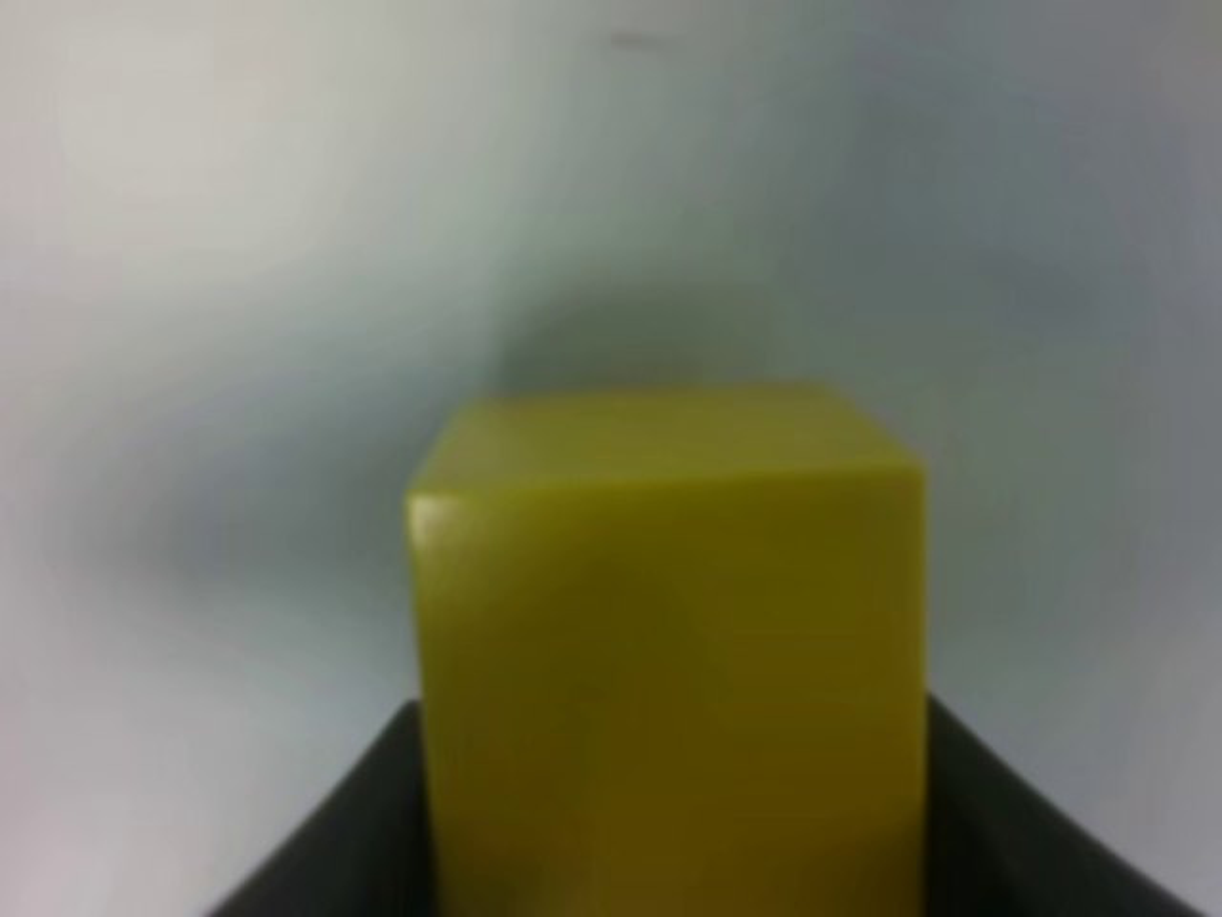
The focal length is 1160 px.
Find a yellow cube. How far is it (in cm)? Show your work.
Position in the image: (673, 581)
Opposite edges: (420, 655), (922, 650)
Size in pixels = √((922 - 420)² + (655 - 650)²) = 502 px
Real size ≈ 4.2 cm
Depth = focal length × real size / size in pixels = 1160 × 4.2 / 502 = 9.7 cm
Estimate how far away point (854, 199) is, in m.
0.118
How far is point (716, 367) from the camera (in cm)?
12.5
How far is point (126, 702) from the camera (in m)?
0.131
